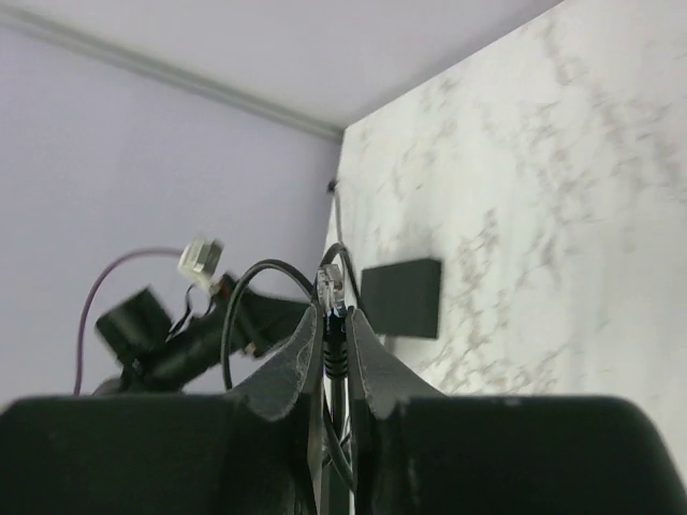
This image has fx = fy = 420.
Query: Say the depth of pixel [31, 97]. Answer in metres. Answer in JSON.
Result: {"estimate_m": 0.668}
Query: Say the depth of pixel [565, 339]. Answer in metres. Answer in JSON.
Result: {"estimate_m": 0.366}
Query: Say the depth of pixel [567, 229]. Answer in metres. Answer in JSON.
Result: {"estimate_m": 0.384}
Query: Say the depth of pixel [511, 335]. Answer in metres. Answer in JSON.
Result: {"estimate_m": 0.417}
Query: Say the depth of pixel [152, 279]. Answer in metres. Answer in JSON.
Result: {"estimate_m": 0.753}
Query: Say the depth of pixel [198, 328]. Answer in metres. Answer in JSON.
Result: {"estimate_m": 0.464}
